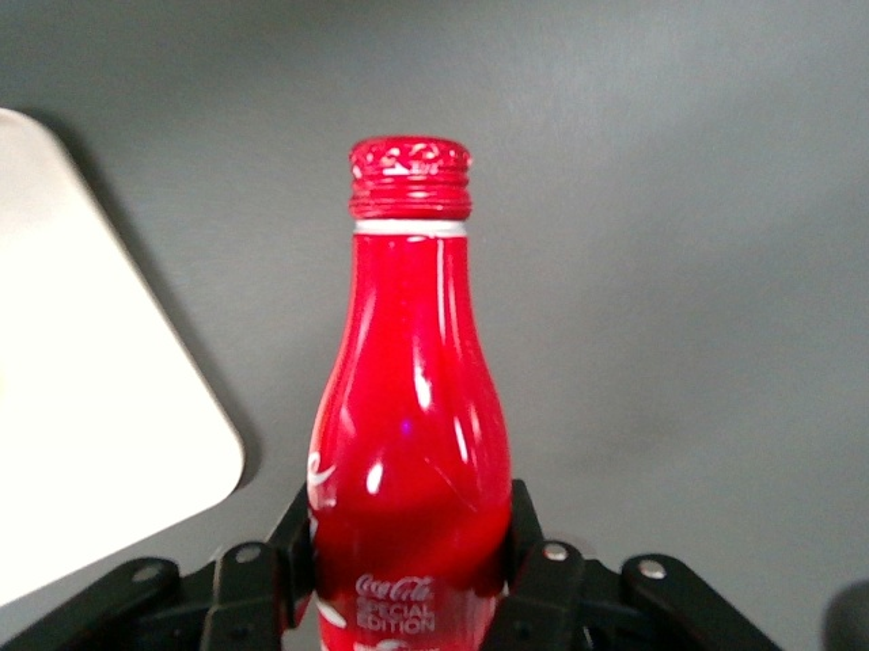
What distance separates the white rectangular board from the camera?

33.4 centimeters.

